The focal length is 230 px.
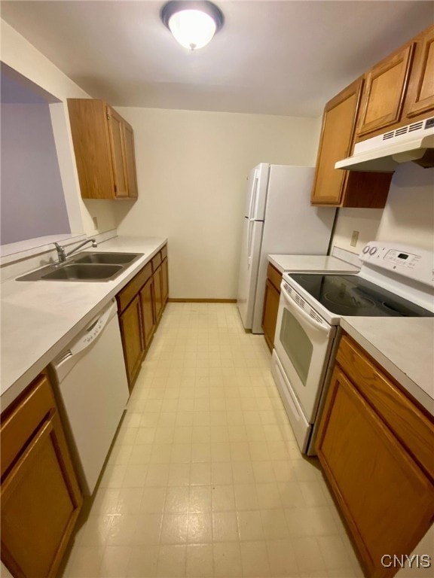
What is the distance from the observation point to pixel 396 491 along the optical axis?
737 millimetres

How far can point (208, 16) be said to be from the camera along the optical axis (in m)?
1.19

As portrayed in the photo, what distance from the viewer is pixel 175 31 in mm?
1261

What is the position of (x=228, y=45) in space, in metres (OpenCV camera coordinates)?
(0.07, -1.53, 1.46)

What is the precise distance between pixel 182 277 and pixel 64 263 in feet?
5.37

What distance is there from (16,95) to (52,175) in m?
0.77

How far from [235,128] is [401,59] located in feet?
5.84

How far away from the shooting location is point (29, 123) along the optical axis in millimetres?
2754

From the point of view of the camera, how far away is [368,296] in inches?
52.9

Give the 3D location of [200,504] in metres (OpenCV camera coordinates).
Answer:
(-0.08, 1.06, 1.14)

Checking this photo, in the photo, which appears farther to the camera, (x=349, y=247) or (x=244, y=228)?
(x=244, y=228)

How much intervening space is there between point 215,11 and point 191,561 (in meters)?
2.56

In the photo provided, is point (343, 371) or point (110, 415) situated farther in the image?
point (110, 415)

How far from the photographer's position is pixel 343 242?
82.5 inches

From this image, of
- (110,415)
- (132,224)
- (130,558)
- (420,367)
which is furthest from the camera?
(132,224)

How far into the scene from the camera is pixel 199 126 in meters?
2.63

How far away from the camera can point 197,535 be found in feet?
3.41

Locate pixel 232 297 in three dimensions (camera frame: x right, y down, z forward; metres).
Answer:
(0.22, 0.12, 3.34)

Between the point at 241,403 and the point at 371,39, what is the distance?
243cm

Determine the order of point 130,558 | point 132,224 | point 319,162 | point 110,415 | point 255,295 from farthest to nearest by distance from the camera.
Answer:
point 132,224
point 255,295
point 319,162
point 110,415
point 130,558

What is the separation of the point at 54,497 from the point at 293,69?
274 cm

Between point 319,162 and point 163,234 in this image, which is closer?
point 319,162

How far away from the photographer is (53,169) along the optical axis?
115 inches
